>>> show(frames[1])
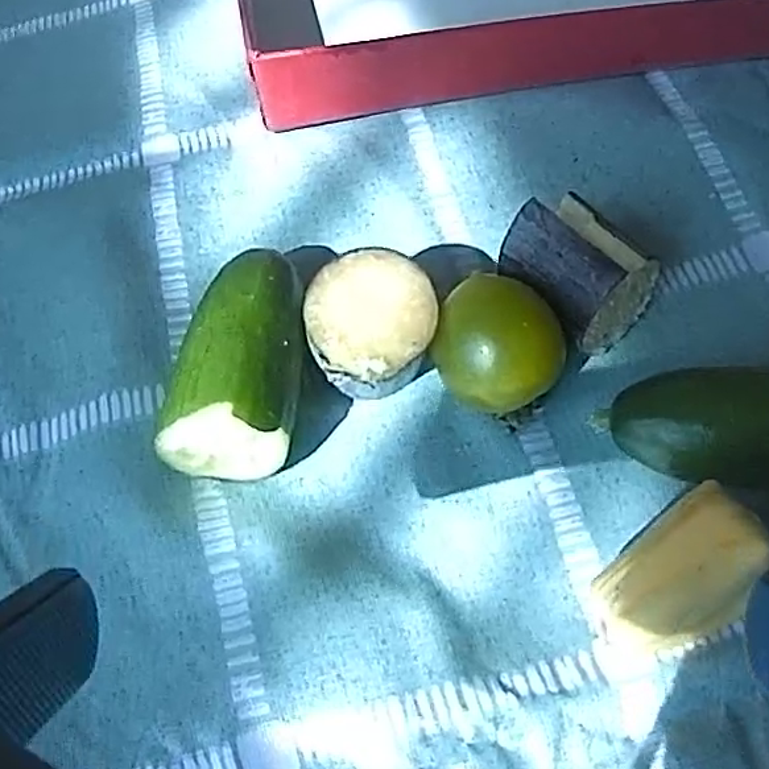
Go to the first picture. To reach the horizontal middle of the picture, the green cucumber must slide right.
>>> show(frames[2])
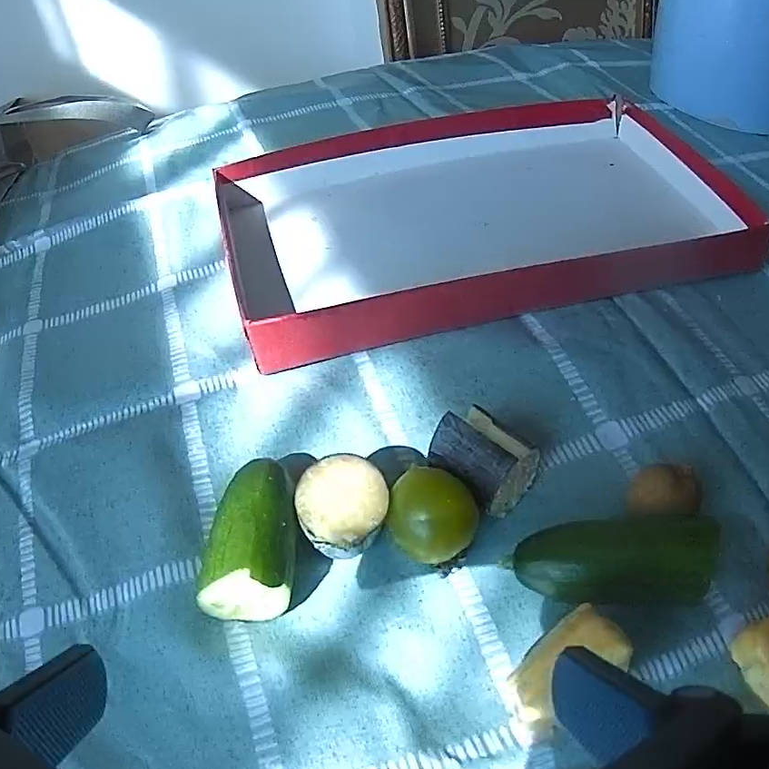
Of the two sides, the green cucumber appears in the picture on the left.
